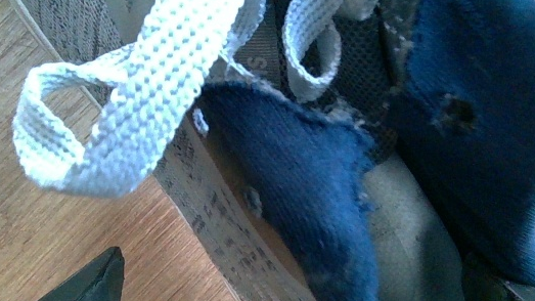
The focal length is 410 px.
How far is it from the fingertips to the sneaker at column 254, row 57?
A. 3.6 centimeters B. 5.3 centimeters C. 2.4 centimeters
B
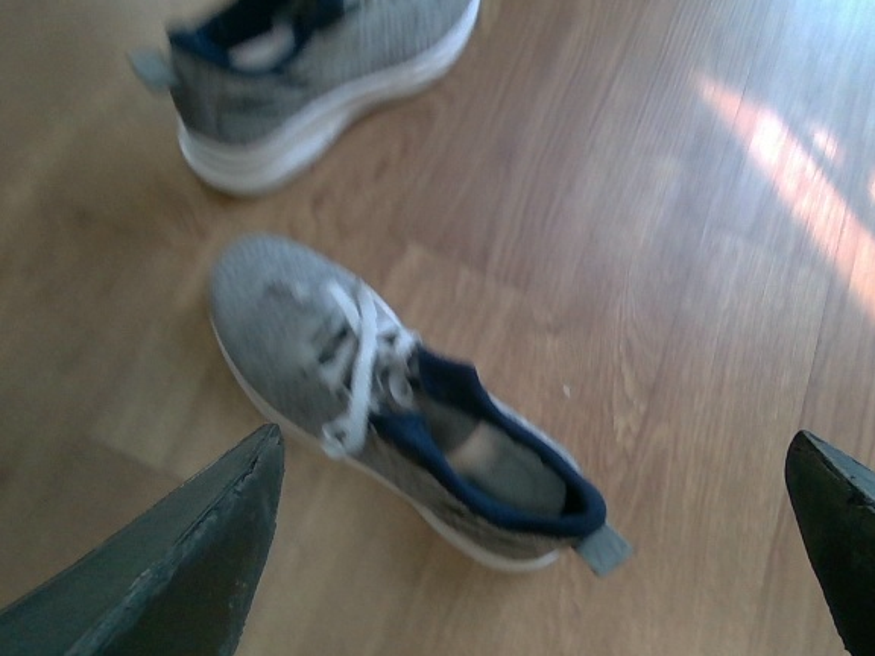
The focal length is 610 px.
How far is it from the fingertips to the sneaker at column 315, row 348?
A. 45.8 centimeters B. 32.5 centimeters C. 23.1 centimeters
C
